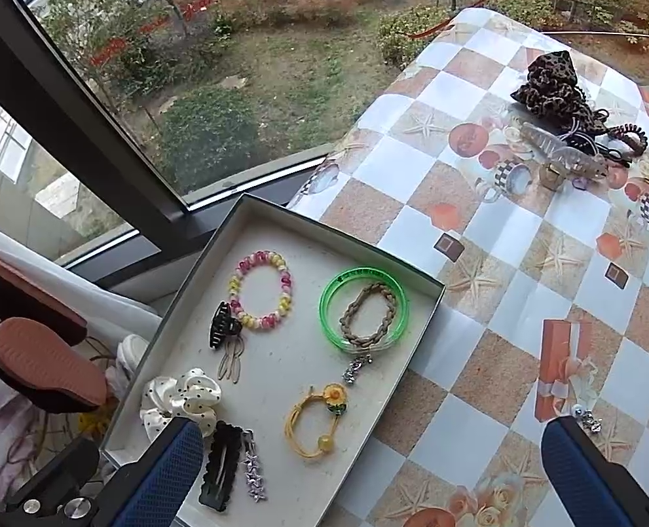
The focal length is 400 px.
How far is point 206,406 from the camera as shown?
320 mm

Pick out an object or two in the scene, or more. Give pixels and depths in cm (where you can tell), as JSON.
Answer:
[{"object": "checked cloth", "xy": [611, 279], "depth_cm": 32.6}, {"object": "small charm", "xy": [587, 417]}, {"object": "clear clip", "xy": [562, 158]}, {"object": "leopard scrunchie", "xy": [553, 86], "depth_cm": 38.2}]

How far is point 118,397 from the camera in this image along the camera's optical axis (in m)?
0.734

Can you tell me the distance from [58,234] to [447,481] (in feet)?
3.749

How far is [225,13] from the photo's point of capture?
50.5 centimetres

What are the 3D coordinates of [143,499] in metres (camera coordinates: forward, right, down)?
(0.076, -0.044, 0.053)

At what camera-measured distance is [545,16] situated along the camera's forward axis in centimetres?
58.3

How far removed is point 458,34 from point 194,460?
23.20 inches

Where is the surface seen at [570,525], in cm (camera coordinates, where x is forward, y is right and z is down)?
(24.8, 21.2, 22.7)

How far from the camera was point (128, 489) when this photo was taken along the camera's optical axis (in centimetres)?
7.5

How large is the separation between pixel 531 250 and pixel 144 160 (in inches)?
27.86

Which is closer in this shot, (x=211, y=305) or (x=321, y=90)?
(x=211, y=305)

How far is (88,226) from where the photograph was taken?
37.91 inches

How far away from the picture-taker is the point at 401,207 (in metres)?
0.391

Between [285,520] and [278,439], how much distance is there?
74 millimetres

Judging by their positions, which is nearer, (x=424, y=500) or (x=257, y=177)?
(x=424, y=500)

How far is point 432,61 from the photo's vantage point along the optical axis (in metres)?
0.469
